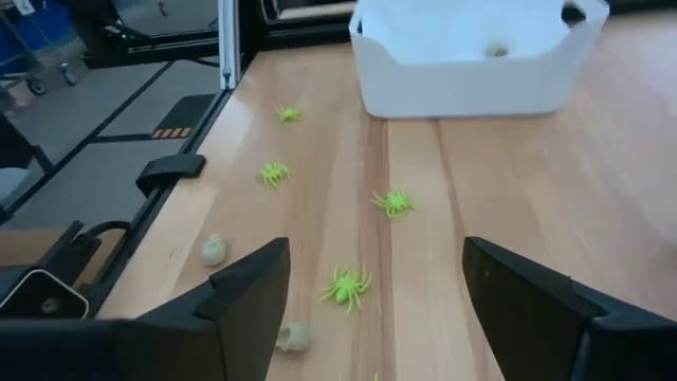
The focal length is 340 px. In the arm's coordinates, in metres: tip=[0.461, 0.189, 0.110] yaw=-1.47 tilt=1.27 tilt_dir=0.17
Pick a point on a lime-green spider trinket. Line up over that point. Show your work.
Lime-green spider trinket: pixel (276, 173)
Going straight down, the gripper lands at: (399, 375)
Error right in the image ≈ -0.081 m
Error up in the image ≈ 0.160 m
Image right, in the arm's axes = (cos(yaw), sin(yaw)) = (cos(-1.47), sin(-1.47)) = (0.101, -0.995)
Image up, in the arm's axes = (-sin(yaw), cos(yaw)) = (0.995, 0.101)
Move = error right · image right + error up · image up = -0.081 · (0.101, -0.995) + 0.160 · (0.995, 0.101) = (0.151, 0.097) m
Goal = tip + move = (0.461, 0.189) + (0.151, 0.097) = (0.612, 0.286) m
Distance to move = √(0.151² + 0.097²) = 0.179 m
Already lined up (within 0.02 m)? 0.179 ≥ 0.02, so no
